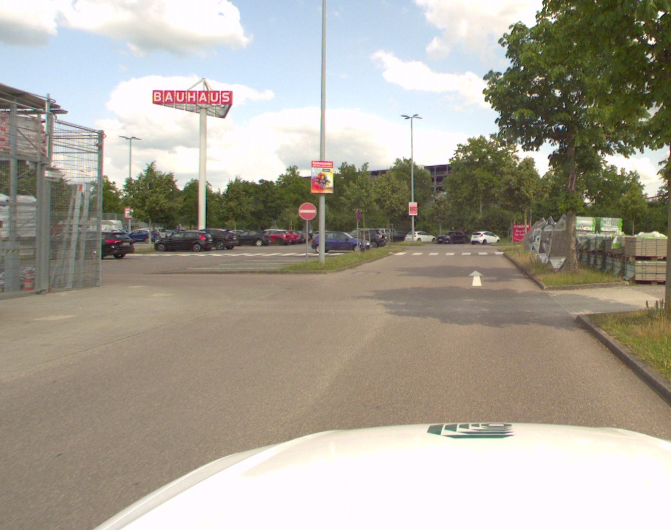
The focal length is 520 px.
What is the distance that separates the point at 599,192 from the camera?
61.0 meters

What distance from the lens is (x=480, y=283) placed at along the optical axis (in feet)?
44.7

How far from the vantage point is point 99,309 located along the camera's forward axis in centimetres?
1114

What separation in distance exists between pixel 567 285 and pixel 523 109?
4.54m

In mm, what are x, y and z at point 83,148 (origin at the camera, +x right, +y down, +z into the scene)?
(-6165, -3012, 15150)

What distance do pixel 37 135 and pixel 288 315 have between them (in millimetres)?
9706

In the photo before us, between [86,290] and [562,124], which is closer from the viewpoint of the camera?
[562,124]

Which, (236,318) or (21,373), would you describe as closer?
(21,373)

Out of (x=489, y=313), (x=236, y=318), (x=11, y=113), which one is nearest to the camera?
(x=489, y=313)

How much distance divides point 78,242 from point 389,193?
22.9m

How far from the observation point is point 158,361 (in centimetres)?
676

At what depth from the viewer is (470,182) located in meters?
71.6

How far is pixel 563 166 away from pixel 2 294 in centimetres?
1333

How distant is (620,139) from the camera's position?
12.1 m

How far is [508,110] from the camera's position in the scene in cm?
1275

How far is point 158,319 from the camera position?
9.70 m

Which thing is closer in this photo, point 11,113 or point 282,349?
point 282,349

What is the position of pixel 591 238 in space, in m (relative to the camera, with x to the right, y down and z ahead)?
(8.60, -0.81, 15.88)

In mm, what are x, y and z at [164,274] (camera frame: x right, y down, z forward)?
(-5447, 242, 19733)

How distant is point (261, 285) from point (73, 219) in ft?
16.0

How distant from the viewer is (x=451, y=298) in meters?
11.0

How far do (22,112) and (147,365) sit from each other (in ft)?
39.4

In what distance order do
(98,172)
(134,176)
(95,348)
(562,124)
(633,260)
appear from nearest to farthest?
(95,348) → (633,260) → (562,124) → (98,172) → (134,176)
